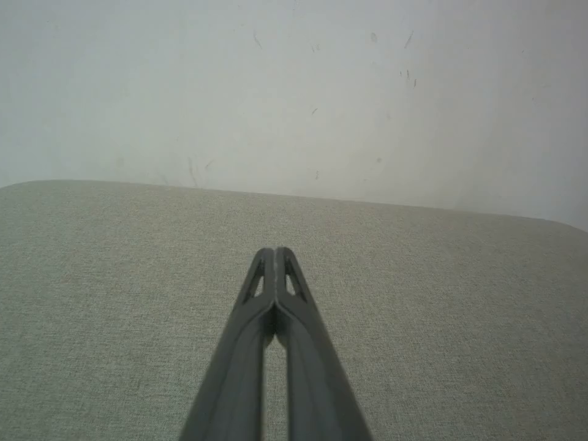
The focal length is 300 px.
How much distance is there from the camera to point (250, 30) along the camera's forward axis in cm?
54.6

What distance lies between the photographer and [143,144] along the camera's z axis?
632 millimetres

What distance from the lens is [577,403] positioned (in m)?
0.230

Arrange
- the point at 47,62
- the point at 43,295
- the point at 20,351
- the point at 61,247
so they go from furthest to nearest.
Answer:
1. the point at 47,62
2. the point at 61,247
3. the point at 43,295
4. the point at 20,351

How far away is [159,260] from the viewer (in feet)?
1.006

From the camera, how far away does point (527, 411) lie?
0.720ft

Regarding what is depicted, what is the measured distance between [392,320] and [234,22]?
54.8 cm

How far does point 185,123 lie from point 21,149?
36.3cm

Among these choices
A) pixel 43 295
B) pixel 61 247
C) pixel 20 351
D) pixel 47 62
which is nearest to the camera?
pixel 20 351

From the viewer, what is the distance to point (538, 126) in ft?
2.166

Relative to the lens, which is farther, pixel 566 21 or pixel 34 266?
pixel 566 21

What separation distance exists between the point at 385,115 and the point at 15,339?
2.147 feet

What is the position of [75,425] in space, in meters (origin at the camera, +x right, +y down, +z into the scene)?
(-0.137, 0.129, 0.176)

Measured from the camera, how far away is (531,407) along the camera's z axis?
8.78 inches

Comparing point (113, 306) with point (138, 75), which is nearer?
point (113, 306)

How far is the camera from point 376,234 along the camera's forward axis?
0.416m

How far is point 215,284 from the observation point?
28.4cm

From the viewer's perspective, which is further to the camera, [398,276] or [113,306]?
[398,276]

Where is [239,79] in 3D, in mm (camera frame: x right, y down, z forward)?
(-105, -270, 584)

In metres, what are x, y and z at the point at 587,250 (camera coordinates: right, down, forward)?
(0.507, 0.051, 0.513)

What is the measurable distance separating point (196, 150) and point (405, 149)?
448 millimetres

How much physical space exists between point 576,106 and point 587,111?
0.116ft

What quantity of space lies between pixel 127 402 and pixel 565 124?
91.2cm
